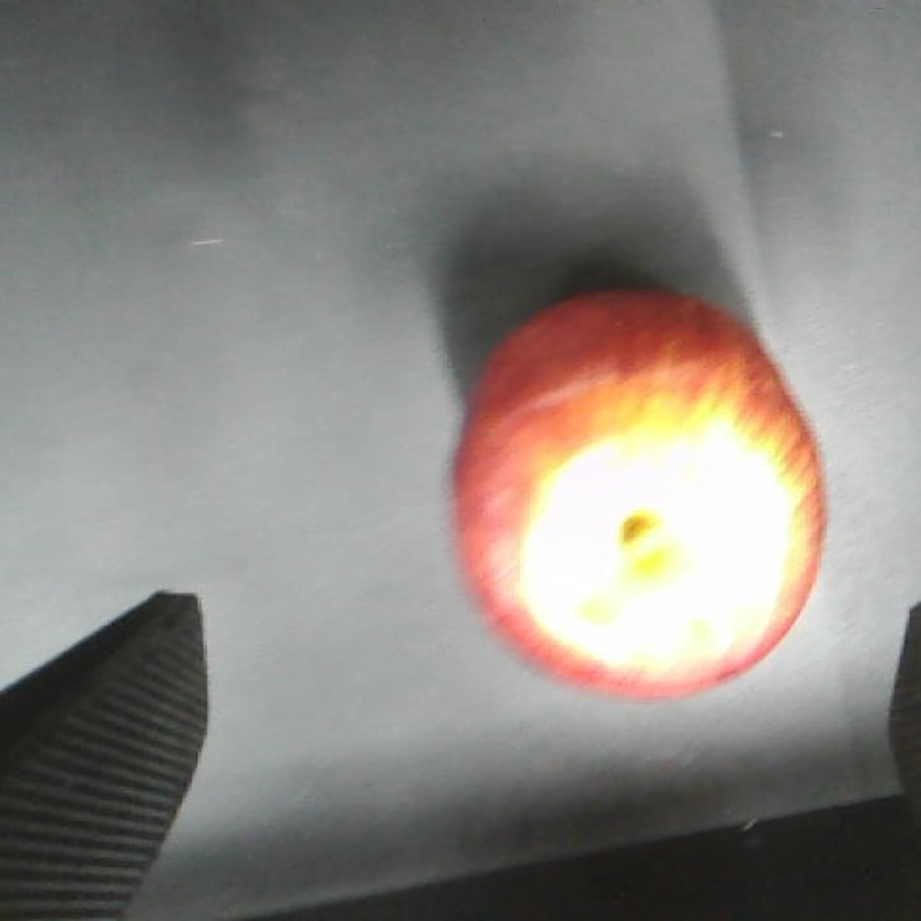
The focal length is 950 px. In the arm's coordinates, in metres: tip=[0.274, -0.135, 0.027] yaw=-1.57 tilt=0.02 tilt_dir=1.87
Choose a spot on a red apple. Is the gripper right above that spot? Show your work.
Red apple: at (639, 490)
Where the gripper would land: (579, 499)
Offset right in the image ~ 0.011 m
Offset up in the image ~ 0.003 m
Image right, in the arm's axes = (cos(yaw), sin(yaw)) = (cos(-1.57), sin(-1.57)) = (0.001, -1.000)
Image up, in the arm's axes = (-sin(yaw), cos(yaw)) = (1.000, 0.001)
Move = offset right * image right + offset up * image up = 0.011 * (0.001, -1.000) + 0.003 * (1.000, 0.001) = (0.003, -0.011) m
Target = tip + move = (0.274, -0.135) + (0.003, -0.011) = (0.277, -0.146) m
Length of the move = sqrt(0.003**2 + (-0.011)**2) = 0.011 m
Lined up (within 0.02 m)? 0.011 < 0.02, so yes
